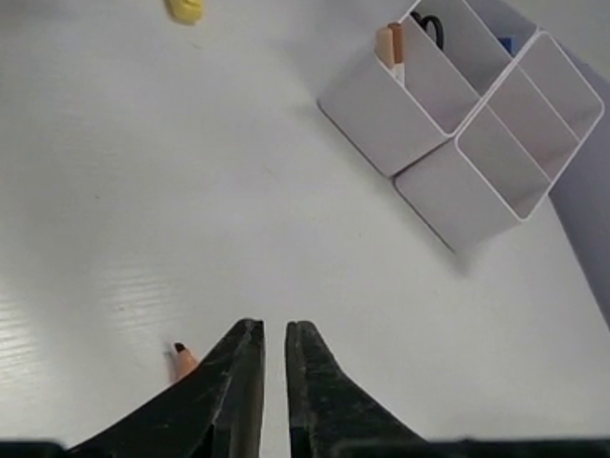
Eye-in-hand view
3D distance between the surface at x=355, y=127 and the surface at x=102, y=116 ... 8.6 inches
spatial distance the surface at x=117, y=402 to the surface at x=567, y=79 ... 18.9 inches
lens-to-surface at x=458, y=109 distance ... 21.4 inches
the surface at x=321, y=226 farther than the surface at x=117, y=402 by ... 6.3 inches
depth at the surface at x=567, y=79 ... 23.3 inches
